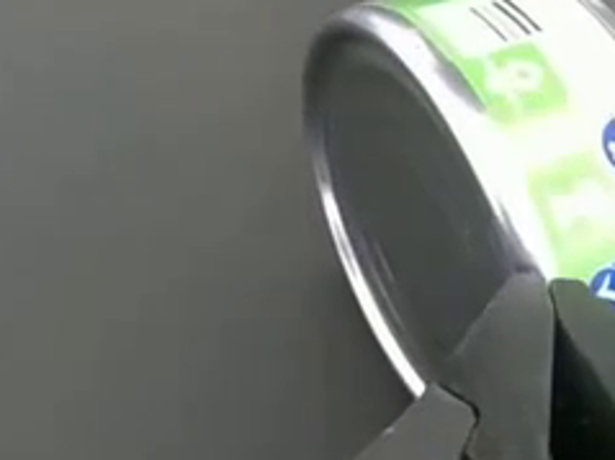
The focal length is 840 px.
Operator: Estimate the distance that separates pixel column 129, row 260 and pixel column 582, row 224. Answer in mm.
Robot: Going straight from pixel column 129, row 260 to pixel column 582, row 224 covers 112 mm.
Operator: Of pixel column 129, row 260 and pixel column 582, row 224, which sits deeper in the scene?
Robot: Seen from the camera, of pixel column 129, row 260 and pixel column 582, row 224 the further one is pixel column 129, row 260.
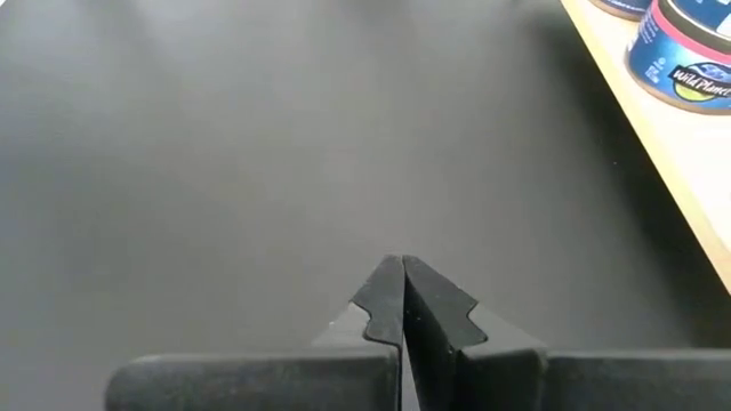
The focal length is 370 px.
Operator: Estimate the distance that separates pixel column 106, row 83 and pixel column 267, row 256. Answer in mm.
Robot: Going straight from pixel column 106, row 83 to pixel column 267, row 256 covers 208 mm.
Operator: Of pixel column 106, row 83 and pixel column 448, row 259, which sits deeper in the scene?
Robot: Seen from the camera, of pixel column 106, row 83 and pixel column 448, row 259 the further one is pixel column 106, row 83.
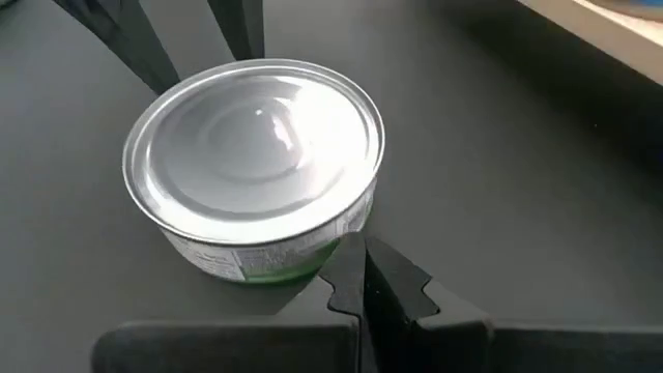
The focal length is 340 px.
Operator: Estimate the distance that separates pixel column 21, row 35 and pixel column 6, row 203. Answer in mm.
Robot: Going straight from pixel column 21, row 35 to pixel column 6, row 203 covers 143 mm.
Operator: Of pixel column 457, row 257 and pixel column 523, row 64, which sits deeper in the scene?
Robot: Seen from the camera, of pixel column 457, row 257 and pixel column 523, row 64 the further one is pixel column 523, row 64.
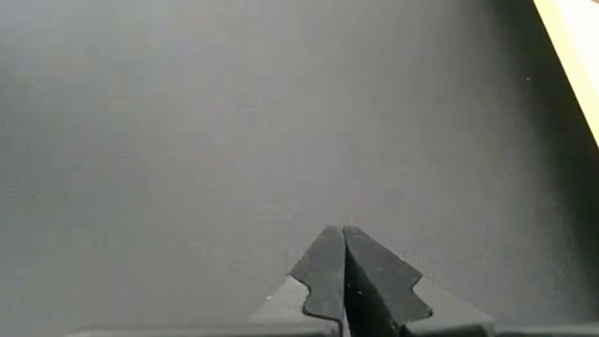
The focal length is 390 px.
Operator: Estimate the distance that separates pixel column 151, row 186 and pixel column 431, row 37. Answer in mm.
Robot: Going straight from pixel column 151, row 186 to pixel column 431, row 37 covers 181 mm.
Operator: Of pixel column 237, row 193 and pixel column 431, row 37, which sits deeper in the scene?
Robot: Seen from the camera, of pixel column 237, row 193 and pixel column 431, row 37 the further one is pixel column 431, row 37.
